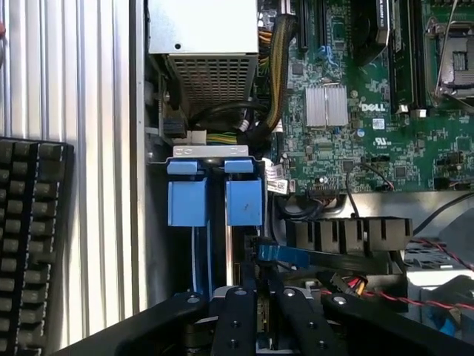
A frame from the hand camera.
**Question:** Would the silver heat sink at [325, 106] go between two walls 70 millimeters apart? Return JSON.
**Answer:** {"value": true}

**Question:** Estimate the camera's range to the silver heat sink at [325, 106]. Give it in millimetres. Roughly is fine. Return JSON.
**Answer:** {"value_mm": 307}

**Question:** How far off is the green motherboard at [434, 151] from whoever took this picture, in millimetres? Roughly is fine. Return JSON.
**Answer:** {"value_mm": 319}

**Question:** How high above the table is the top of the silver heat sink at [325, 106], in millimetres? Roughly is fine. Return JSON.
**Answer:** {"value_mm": 26}

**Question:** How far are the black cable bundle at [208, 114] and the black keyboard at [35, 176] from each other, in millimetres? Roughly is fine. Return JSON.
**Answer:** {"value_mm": 196}

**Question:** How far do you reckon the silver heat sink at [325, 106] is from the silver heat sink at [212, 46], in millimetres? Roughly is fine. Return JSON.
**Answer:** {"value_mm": 179}

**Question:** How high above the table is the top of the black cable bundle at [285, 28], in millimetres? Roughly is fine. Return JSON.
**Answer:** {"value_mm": 98}

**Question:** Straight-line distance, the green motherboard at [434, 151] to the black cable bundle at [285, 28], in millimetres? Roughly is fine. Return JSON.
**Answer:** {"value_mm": 217}

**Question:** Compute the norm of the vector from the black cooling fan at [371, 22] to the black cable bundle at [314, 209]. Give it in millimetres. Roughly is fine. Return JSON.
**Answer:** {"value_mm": 182}

